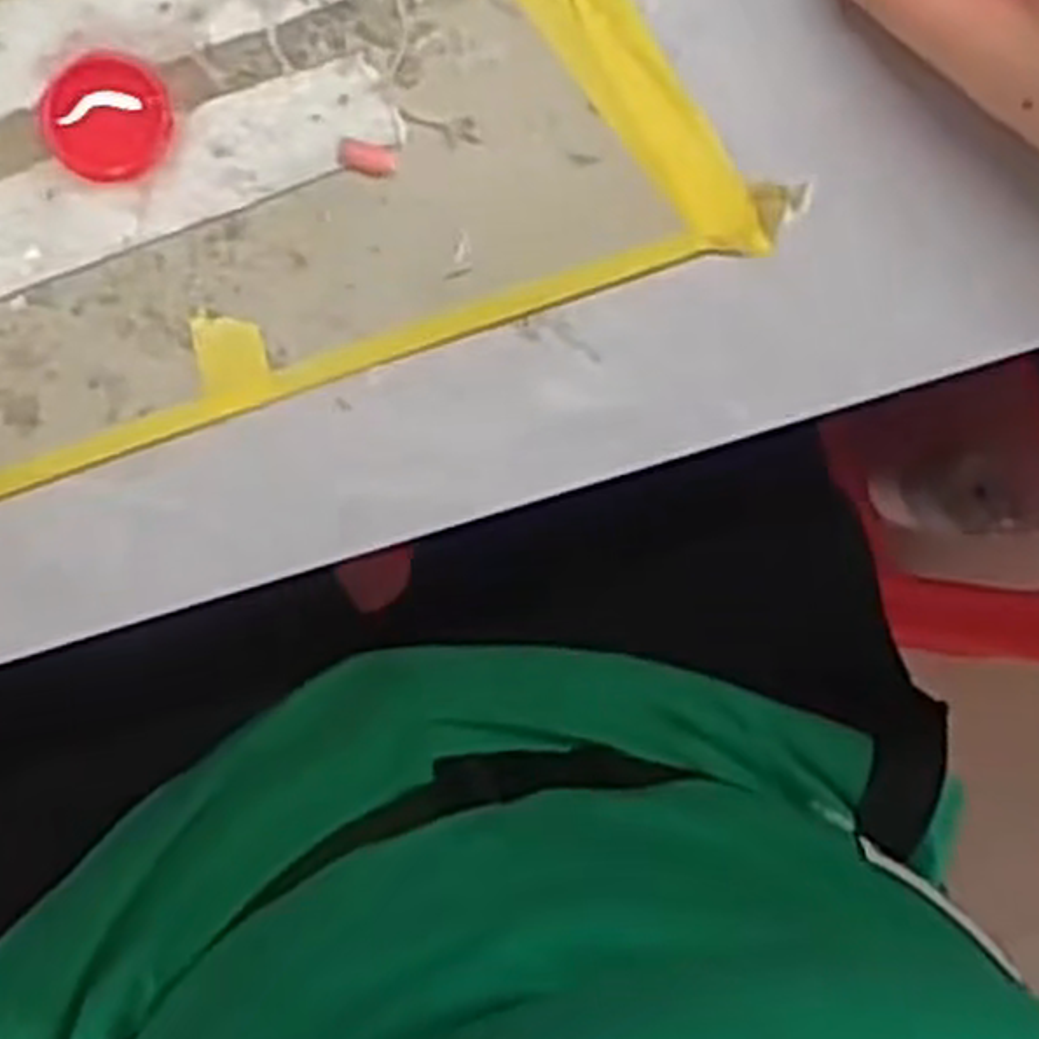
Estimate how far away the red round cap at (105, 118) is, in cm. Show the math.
Opposite edges: (38, 118), (175, 118)
Real size ~ 3.0 cm
Size in pixels = 175 - 38 = 137 px
Focal length ~ 1320 px
Distance from the camera = focal length * real size / size in pixels = 1320 * 3.0 / 137 = 28.9 cm
